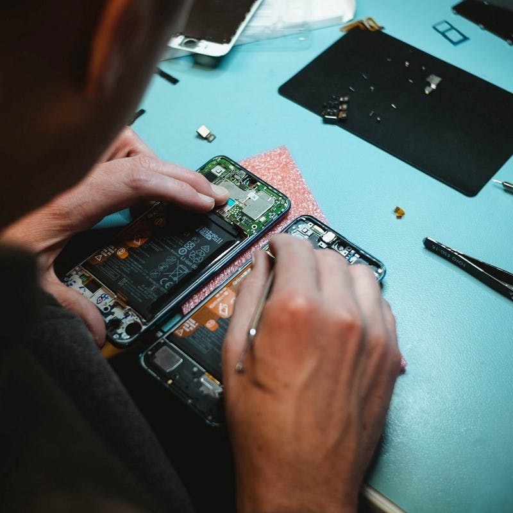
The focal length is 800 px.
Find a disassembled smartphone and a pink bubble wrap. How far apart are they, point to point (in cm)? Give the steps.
Disassembled smartphone: pixel (211, 323), depth ≈ 48.7 cm
Pink bubble wrap: pixel (285, 183), depth ≈ 56.0 cm
Difference in the image plane ≈ 10.4 cm
Depth difference = 56.0 − 48.7 = 7.3 cm
Straight-line distance = √(difference in the image plane² + depth difference²) = √(10.4² + 7.3²) = 12.7 cm
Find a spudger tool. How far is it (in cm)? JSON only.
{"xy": [256, 320], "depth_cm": 42.2}
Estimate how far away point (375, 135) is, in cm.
58.9
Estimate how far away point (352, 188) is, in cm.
56.4
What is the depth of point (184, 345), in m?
0.480
